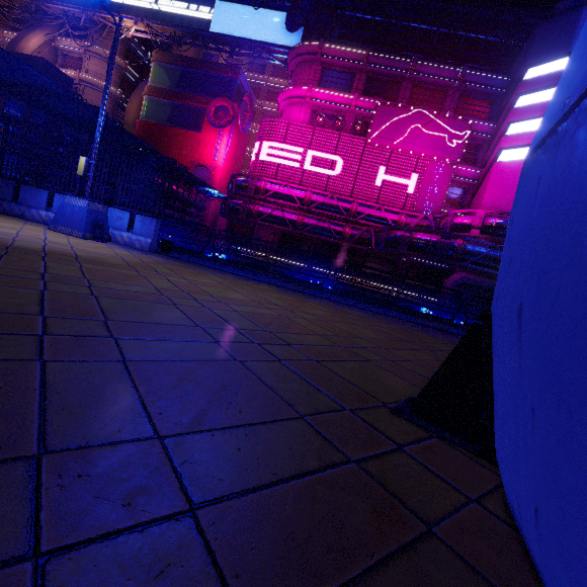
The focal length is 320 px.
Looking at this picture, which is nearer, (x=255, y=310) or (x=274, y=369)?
(x=274, y=369)

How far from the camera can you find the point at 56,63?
51057 millimetres

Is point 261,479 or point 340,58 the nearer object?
point 261,479

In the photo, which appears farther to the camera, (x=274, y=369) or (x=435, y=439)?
(x=274, y=369)

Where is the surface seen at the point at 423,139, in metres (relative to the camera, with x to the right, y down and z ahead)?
(13.44, -15.99, 33.48)

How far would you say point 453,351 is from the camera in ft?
8.02

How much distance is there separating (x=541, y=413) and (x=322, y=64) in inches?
1698

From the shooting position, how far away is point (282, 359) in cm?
306

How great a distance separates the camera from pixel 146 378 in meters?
2.03

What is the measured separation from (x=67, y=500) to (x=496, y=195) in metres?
36.9

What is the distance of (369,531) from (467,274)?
3085cm

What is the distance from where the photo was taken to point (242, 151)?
52631 millimetres

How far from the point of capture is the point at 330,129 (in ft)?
120

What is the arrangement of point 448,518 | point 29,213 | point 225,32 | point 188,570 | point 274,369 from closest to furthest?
point 188,570
point 448,518
point 274,369
point 29,213
point 225,32

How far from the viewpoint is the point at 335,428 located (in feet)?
6.63

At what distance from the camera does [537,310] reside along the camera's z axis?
44.0 inches

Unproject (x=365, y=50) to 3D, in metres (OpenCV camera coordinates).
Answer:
(7.64, -25.80, 34.17)

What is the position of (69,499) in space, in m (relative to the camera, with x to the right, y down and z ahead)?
(-0.75, 0.68, 1.08)

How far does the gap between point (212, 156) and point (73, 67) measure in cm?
2928

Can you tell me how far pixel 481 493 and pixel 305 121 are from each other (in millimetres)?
40242

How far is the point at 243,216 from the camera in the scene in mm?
34863

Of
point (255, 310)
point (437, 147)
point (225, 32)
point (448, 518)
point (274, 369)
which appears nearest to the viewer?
point (448, 518)

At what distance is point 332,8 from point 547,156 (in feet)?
150
